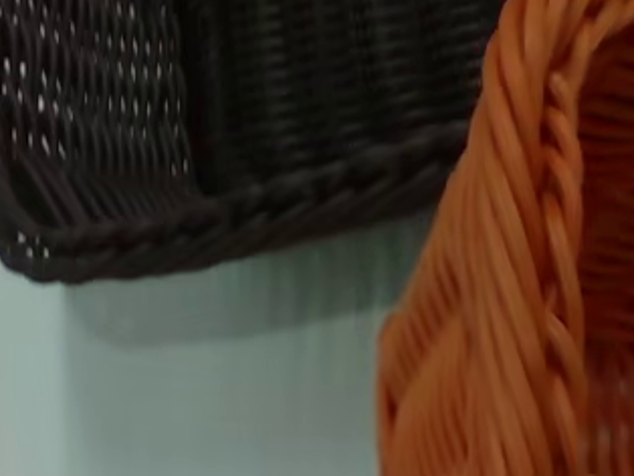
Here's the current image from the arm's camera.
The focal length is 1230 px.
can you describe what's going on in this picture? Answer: it's a blurry close-up of two woven baskets against a pale, smooth surface. a dark one runs across the top left and an orange one fills the right side. both have thick braided rims, and the dark one casts a soft shadow below it.
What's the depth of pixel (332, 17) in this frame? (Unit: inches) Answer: 16.6 inches
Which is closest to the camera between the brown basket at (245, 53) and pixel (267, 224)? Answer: pixel (267, 224)
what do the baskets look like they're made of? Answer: woven plastic or wicker strands
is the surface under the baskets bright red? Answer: no, it's a pale greenish grey
